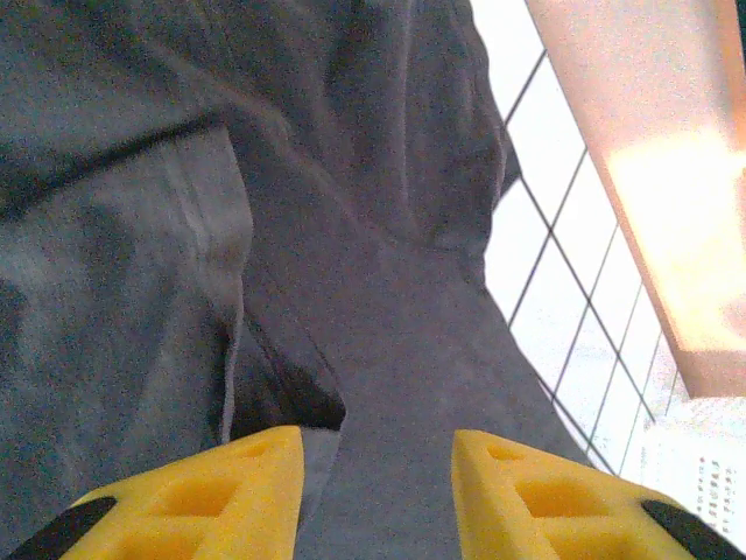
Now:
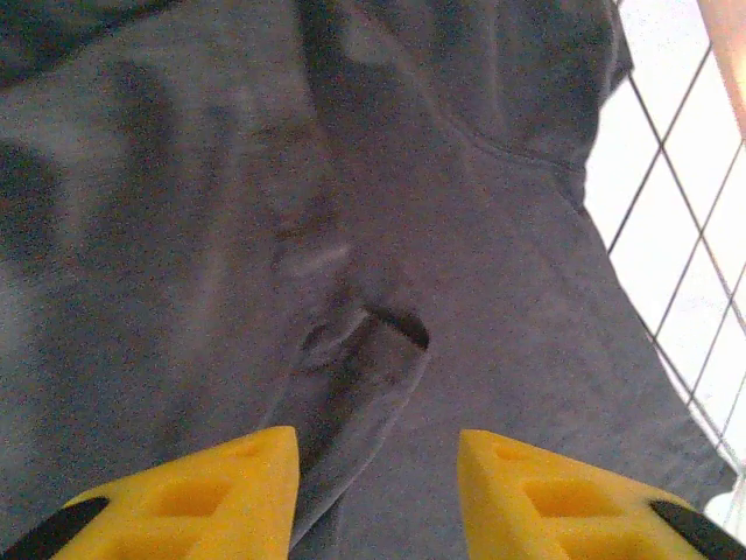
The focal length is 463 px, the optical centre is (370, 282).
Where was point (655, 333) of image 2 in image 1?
[554, 389]
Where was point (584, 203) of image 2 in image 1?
[485, 286]
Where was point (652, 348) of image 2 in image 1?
[551, 404]
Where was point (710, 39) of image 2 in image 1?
[584, 144]
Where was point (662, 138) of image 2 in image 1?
[551, 224]
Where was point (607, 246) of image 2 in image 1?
[507, 321]
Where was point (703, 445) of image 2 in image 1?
hidden
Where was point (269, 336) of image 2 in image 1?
[207, 421]
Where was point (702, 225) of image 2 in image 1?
[589, 294]
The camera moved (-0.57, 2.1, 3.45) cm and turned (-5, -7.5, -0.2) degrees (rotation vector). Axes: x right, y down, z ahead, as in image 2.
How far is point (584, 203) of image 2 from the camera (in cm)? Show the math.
In image 1: (485, 286)
Lens distortion: small
Corrected for the turn = (485, 286) rotated by (5, 7.5, 0.2) degrees = (552, 245)
Parallax in y = 245 − 203 = 42 px
Pixels from centre = 245 − 282 = -37 px
Depth = (focal length × move down − pixels from centre × move ahead) ÷ parallax = (463 × 2.1 − (-37) × 3.45) ÷ 42 = (972.3 − (-127.65)) ÷ 42 = 1099.95 ÷ 42 = 26.2 cm
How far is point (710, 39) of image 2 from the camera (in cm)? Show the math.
In image 1: (584, 144)
Lens distortion: small
Corrected for the turn = (584, 144) rotated by (5, 7.5, 0.2) degrees = (672, 87)
Parallax in y = 87 − 39 = 48 px
Pixels from centre = 87 − 282 = -195 px
Depth = (focal length × move down − pixels from centre × move ahead) ÷ parallax = (463 × 2.1 − (-195) × 3.45) ÷ 48 = (972.3 − (-672.75)) ÷ 48 = 1645.05 ÷ 48 = 34.3 cm
